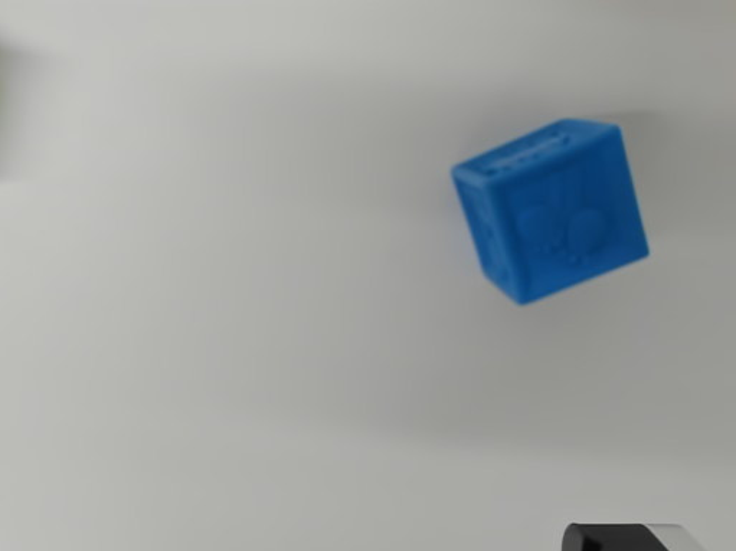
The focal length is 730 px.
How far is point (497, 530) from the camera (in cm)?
39.1
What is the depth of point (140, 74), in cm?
31.2
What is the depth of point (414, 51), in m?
0.313
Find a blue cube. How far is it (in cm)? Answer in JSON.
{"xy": [549, 200], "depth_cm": 28.7}
